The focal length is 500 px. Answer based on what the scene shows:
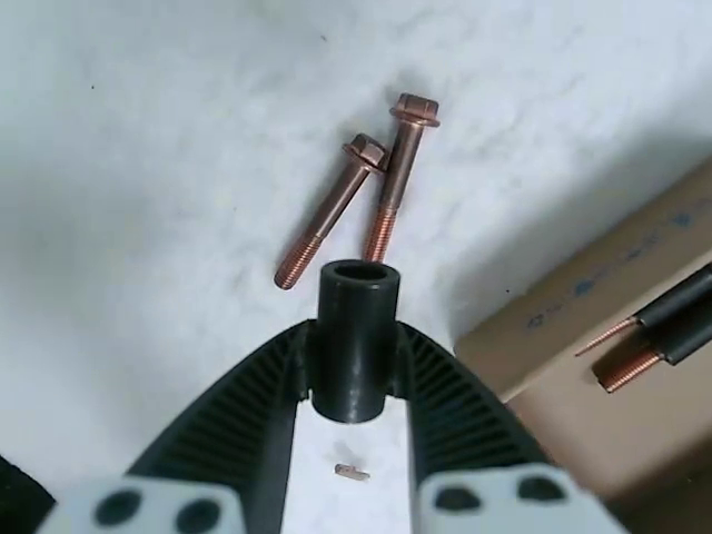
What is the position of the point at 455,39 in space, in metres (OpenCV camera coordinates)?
(0.034, -0.088, 0.194)

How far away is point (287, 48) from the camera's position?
0.193 meters

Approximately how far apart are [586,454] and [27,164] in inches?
11.40

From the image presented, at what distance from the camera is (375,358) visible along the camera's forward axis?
12.0 centimetres

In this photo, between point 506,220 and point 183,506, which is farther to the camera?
point 506,220

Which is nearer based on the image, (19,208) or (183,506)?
(183,506)

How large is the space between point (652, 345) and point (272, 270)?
6.85 inches

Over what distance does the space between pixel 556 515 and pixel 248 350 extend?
0.180 metres

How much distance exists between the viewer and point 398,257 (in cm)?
22.1

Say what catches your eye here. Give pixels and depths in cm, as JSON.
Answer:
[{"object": "bolts", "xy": [328, 211], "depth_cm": 20.3}, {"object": "black sleeve", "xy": [356, 334], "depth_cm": 11.7}, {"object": "cardboard box", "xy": [534, 334], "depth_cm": 20.1}]

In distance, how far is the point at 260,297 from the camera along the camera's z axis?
8.83 inches

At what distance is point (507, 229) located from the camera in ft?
0.716

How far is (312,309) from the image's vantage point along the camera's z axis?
0.745 ft

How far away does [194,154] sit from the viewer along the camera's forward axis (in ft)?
0.670

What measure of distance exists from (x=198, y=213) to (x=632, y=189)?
0.604 feet

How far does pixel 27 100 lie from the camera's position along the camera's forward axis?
0.196 m

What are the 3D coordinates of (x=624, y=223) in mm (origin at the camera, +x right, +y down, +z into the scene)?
(111, -19, 216)
